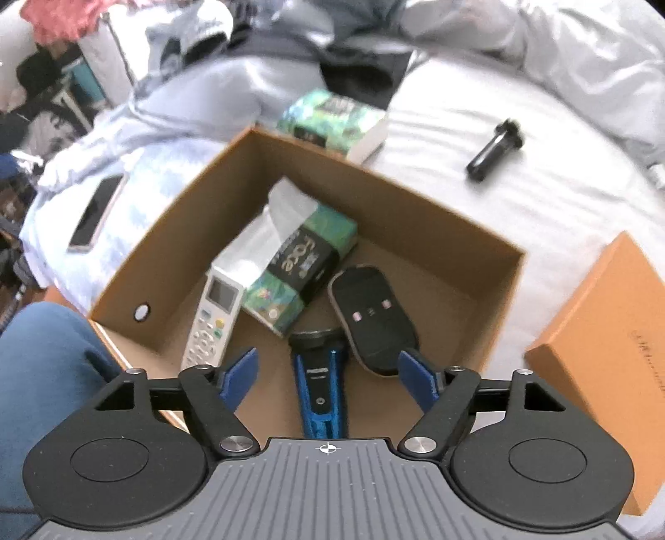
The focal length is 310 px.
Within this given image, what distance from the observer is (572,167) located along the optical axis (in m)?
0.387

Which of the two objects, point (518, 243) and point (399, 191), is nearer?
point (399, 191)

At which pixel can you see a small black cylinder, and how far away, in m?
[494,150], 0.372 m

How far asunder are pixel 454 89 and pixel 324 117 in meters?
0.302

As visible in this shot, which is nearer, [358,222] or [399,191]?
[399,191]

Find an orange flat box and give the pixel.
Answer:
(611, 345)

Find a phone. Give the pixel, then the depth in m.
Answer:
(97, 212), 0.405 m

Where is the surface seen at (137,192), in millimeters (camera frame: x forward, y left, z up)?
(418, 309, 140)

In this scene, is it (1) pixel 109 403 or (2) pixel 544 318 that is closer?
(1) pixel 109 403

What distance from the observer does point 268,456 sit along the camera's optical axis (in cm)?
5.3

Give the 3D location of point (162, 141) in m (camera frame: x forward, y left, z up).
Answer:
(0.467, 0.303, 0.251)

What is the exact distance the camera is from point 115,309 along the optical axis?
230mm

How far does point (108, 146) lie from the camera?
44.7 cm

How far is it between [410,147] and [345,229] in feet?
0.684

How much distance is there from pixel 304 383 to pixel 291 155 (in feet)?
0.672

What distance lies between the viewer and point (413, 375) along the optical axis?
11.1 cm

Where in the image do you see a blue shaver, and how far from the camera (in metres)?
(318,378), 0.249 metres

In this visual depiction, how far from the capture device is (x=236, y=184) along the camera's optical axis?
0.978ft

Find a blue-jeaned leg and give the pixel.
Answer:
(45,374)

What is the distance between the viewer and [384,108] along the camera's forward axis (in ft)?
1.433

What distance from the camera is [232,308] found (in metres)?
0.250

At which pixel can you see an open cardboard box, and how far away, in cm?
(419, 216), 24.5 cm

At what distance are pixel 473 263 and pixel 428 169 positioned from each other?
194 millimetres
